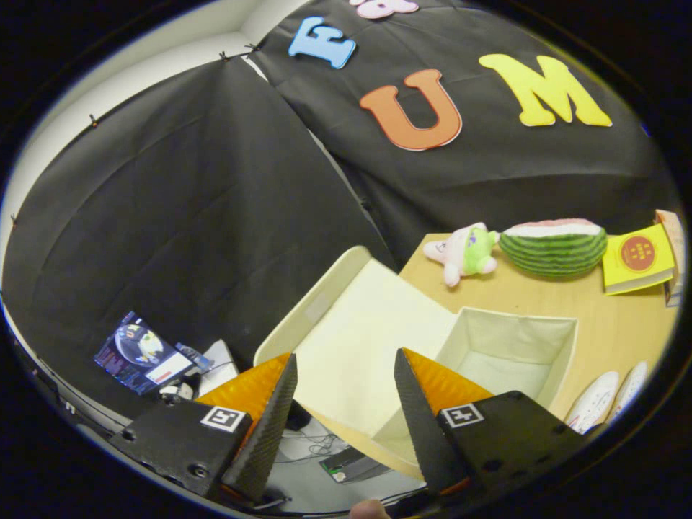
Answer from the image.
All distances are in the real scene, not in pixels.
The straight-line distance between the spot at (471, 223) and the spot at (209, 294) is 111 cm.
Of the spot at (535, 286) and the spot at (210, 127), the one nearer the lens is the spot at (535, 286).
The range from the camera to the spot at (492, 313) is 29 cm.
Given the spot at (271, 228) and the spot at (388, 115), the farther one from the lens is the spot at (271, 228).
